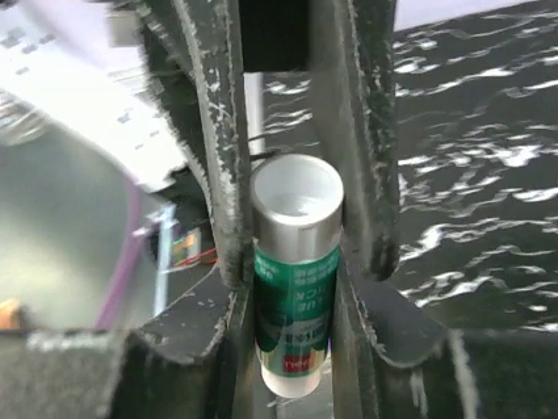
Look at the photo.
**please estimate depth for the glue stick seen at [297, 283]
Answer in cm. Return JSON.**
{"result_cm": 10.6}

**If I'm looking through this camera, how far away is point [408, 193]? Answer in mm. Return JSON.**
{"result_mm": 574}

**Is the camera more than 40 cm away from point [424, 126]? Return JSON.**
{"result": true}

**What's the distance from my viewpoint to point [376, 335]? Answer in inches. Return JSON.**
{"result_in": 3.1}

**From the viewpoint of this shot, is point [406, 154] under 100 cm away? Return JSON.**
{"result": true}

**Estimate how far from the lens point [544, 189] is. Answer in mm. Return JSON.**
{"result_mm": 532}

